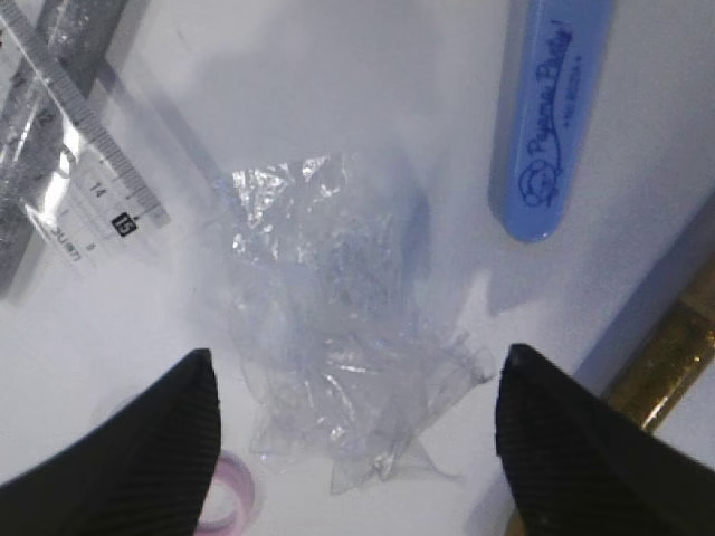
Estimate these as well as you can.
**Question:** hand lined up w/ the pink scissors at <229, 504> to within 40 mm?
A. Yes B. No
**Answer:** B. No

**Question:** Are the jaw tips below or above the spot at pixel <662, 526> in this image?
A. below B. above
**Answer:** B. above

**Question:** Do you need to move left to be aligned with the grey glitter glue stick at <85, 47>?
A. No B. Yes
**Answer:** B. Yes

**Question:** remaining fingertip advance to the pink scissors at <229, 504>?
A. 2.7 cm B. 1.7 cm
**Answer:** A. 2.7 cm

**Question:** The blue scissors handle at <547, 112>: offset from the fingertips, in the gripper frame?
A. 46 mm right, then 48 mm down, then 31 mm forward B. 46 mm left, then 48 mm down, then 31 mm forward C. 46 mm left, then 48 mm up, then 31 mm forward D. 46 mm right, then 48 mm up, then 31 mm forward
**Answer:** D. 46 mm right, then 48 mm up, then 31 mm forward

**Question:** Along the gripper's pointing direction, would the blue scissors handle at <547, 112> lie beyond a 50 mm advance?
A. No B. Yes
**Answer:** A. No

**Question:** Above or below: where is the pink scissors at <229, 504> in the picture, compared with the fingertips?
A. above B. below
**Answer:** B. below

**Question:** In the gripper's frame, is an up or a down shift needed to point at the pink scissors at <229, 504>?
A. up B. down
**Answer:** B. down

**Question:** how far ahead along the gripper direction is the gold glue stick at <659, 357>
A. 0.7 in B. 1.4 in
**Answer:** A. 0.7 in

